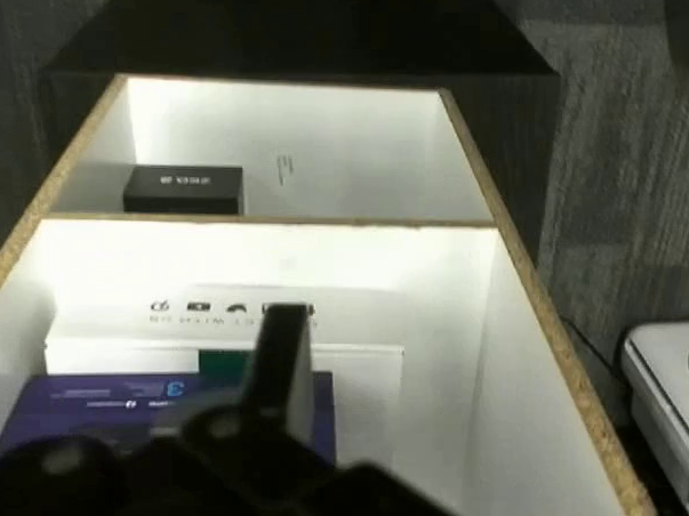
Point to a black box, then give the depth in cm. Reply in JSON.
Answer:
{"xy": [182, 191], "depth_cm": 67.3}

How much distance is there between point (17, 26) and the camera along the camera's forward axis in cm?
102.7

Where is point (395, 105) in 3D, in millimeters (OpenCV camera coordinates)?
(43, -126, 703)

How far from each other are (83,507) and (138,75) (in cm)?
64.7

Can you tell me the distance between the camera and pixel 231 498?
104mm

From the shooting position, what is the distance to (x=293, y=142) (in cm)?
71.7

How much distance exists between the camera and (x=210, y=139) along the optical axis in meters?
0.719

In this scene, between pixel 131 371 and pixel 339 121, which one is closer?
pixel 131 371

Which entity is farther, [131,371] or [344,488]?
[131,371]

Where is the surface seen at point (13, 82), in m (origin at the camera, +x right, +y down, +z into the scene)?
(-0.394, -0.208, 1.058)

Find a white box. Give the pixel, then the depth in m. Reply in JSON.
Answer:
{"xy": [167, 338], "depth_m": 0.473}

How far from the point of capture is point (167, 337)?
47.3 cm

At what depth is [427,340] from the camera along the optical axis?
0.501 meters

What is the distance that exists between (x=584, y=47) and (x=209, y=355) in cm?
79.0

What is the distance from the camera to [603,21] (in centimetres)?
106.2

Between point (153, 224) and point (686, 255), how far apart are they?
38.10 inches

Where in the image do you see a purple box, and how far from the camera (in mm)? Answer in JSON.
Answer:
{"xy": [97, 417], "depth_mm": 424}

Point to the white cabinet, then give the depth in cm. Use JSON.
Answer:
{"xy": [451, 304], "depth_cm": 49.2}

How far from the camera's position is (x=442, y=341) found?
0.503m

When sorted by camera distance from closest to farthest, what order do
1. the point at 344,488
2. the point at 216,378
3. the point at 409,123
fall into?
the point at 344,488
the point at 216,378
the point at 409,123

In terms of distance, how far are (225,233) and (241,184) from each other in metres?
0.250
